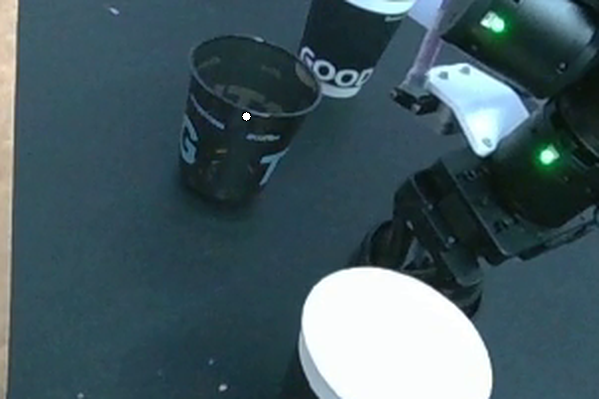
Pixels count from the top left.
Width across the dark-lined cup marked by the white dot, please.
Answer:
about 7.4 cm
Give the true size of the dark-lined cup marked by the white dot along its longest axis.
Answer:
about 11.4 cm
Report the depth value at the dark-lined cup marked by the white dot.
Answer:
about 47.2 cm
